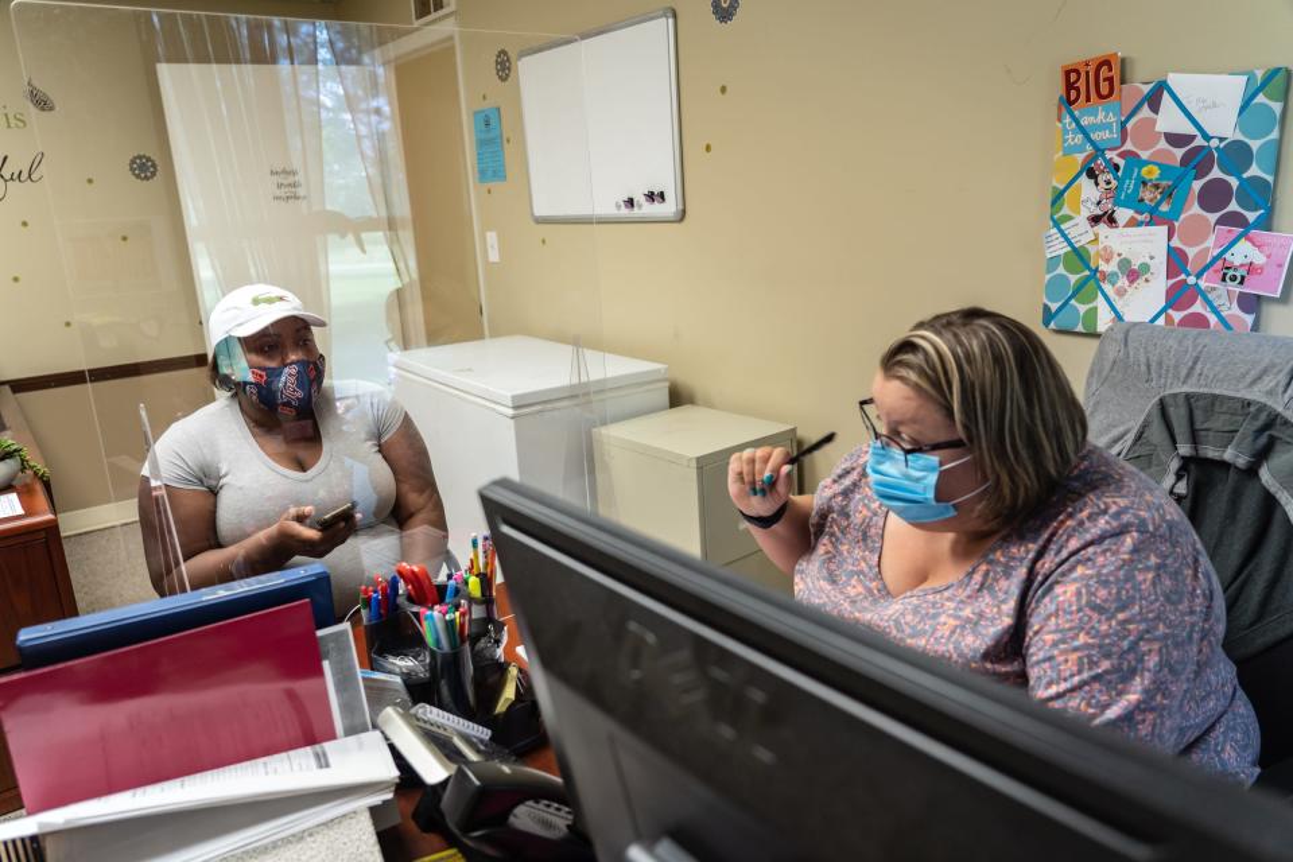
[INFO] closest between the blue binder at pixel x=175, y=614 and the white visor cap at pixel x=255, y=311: blue binder
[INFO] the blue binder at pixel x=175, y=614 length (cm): 31.7
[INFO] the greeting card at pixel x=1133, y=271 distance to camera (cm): 192.7
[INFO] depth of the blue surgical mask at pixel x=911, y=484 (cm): 131.4
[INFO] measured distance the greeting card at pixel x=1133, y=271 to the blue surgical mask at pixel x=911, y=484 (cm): 86.8
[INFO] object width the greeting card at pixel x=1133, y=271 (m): 0.118
